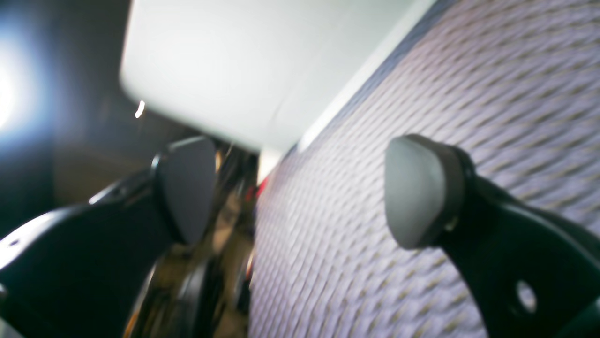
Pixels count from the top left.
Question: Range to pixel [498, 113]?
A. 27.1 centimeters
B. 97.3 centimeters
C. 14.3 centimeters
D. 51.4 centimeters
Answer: A. 27.1 centimeters

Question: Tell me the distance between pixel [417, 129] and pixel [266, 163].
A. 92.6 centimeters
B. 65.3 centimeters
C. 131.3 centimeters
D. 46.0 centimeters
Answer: B. 65.3 centimeters

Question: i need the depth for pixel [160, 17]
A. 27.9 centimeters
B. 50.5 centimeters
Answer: B. 50.5 centimeters

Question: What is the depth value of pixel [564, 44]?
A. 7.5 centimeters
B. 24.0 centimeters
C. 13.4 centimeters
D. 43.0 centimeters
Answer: B. 24.0 centimeters

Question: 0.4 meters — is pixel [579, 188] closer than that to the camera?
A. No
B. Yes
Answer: B. Yes

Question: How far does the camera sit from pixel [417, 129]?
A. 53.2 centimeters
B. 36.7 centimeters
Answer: B. 36.7 centimeters

